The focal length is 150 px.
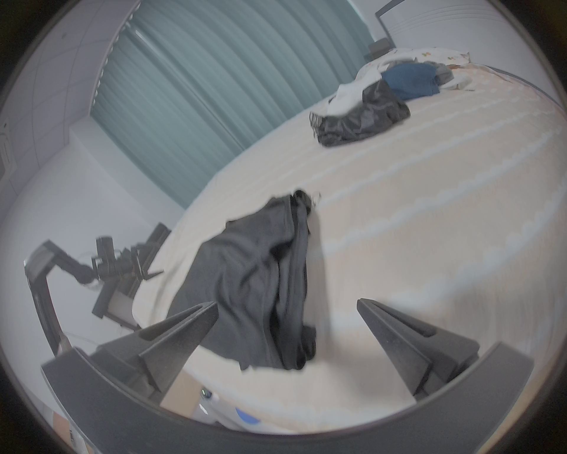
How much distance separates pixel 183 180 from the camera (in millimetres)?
1969

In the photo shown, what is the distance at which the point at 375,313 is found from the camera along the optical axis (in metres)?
0.070

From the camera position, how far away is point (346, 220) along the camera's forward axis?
0.172 metres

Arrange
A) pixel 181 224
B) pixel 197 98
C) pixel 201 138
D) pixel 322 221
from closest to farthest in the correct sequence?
pixel 322 221
pixel 181 224
pixel 197 98
pixel 201 138

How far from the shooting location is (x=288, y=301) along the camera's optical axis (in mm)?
123

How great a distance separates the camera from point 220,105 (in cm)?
125.2

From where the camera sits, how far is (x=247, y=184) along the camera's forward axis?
1.647 ft

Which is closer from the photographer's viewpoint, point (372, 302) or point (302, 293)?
point (372, 302)

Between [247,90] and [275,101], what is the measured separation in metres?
0.293

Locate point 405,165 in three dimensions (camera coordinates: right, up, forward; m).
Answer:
(0.161, 0.081, 0.161)

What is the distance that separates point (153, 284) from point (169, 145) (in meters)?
1.900

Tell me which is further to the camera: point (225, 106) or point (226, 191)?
point (225, 106)

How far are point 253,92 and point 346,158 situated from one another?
153.1cm

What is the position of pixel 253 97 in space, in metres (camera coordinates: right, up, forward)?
(-0.287, 1.254, 1.200)

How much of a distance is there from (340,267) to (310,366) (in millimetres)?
91

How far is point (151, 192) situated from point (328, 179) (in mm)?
2813

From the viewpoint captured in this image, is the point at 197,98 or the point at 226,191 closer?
the point at 226,191

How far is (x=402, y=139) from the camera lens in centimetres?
18.9

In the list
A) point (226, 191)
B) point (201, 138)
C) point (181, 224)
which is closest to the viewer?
point (226, 191)

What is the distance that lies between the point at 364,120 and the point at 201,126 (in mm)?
1850

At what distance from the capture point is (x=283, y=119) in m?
1.349

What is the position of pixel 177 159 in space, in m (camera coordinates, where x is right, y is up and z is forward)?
(-1.422, 0.915, 1.715)

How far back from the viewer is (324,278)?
0.469ft
